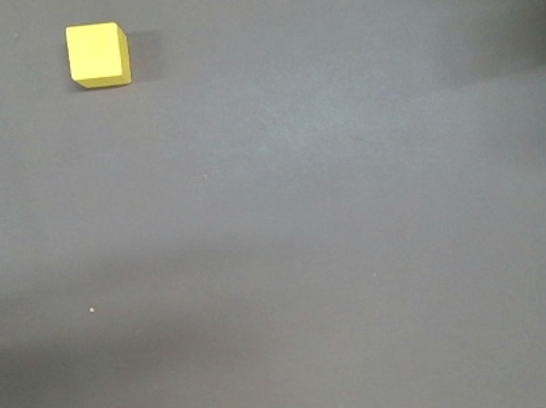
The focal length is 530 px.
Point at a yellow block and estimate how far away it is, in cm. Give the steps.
Location: (98, 47)
Endpoints: (70, 58), (128, 52)
Apparent span = √((128 - 70)² + (58 - 52)²) = 58 px
Physical span ≈ 5.6 cm
Distance from the camera = focal length × physical span / apparent span = 530 × 5.6 / 58 = 51.2 cm
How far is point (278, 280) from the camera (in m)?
0.584
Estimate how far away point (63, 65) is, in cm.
55.7
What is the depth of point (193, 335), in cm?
59.3
